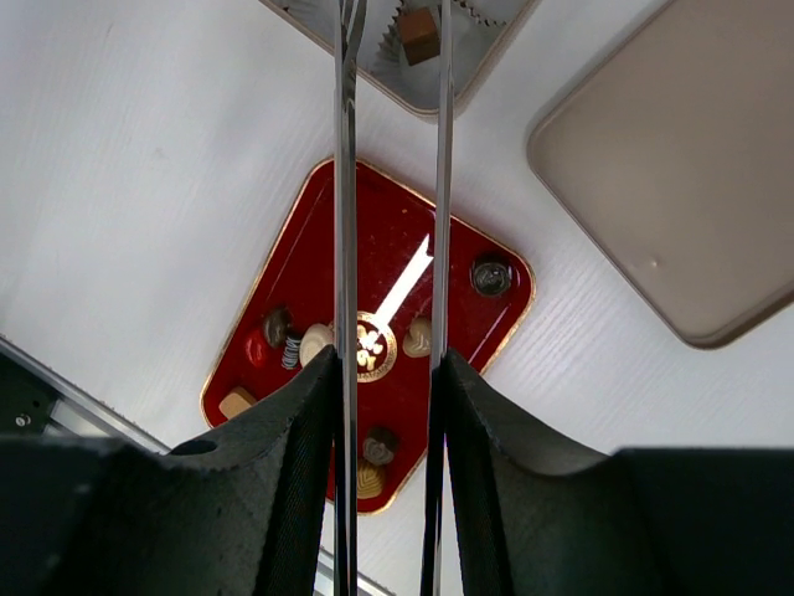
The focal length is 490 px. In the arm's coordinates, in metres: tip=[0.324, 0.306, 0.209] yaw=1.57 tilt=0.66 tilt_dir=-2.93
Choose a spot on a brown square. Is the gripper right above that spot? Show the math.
Brown square: pixel (419, 34)
Going straight down, the gripper lands at: (439, 261)
Error right in the image ≈ -0.011 m
Error up in the image ≈ 0.132 m
Image right, in the arm's axes = (cos(yaw), sin(yaw)) = (cos(1.57), sin(1.57)) = (0.001, 1.000)
Image up, in the arm's axes = (-sin(yaw), cos(yaw)) = (-1.000, 0.001)
Move = error right × image right + error up × image up = -0.011 × (0.001, 1.000) + 0.132 × (-1.000, 0.001) = (-0.132, -0.011) m
New position = tip + move = (0.324, 0.306) + (-0.132, -0.011) = (0.192, 0.295) m
Length of the move = √((-0.132)² + (-0.011)²) = 0.132 m
Lined up (within 0.02 m)? 0.132 ≥ 0.02, so no
